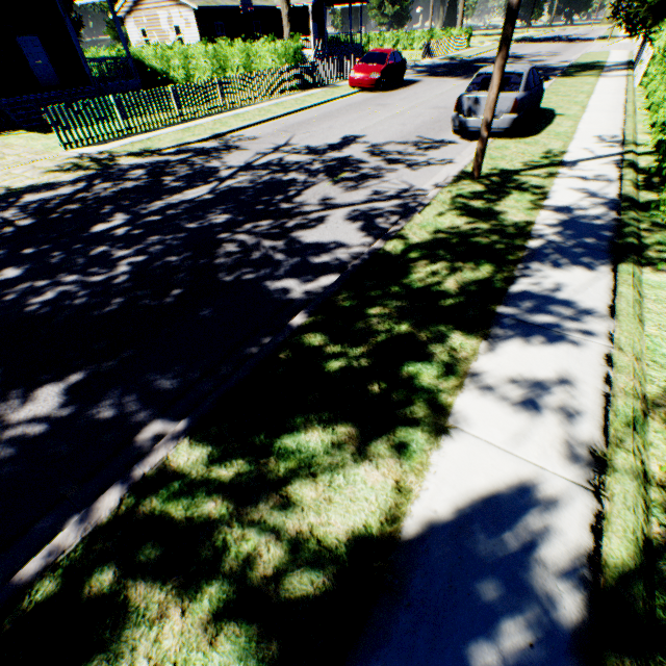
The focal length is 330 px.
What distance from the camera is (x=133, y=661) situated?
6.33ft

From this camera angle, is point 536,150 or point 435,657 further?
point 536,150

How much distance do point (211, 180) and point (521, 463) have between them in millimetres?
8914

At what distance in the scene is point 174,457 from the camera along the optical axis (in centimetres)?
285

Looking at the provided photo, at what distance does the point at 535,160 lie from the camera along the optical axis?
8117mm

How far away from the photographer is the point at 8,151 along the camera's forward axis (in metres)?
12.1

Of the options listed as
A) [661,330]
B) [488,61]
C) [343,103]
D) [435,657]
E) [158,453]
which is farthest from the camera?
[488,61]

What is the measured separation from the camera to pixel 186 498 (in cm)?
259

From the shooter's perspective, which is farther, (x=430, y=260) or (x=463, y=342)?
(x=430, y=260)

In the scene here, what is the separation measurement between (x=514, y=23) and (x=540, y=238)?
376 centimetres

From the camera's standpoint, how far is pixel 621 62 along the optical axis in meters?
21.6

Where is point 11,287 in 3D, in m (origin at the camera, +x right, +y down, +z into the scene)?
(-5.00, -0.71, 5.19)

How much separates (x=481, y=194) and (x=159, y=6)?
3901cm

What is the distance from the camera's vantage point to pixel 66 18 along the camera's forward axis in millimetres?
15758

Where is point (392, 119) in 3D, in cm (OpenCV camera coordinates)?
(231, -827, 1288)

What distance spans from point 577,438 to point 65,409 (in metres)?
4.85

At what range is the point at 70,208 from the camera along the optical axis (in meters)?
7.50

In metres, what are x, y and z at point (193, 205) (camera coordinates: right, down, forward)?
(-3.07, -2.80, 7.31)

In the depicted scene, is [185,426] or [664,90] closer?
[185,426]

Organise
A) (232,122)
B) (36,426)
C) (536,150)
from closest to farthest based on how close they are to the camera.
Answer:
(36,426) → (536,150) → (232,122)

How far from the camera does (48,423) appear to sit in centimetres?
331

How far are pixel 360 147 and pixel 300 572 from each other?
10.8 meters

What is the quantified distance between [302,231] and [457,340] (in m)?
3.69
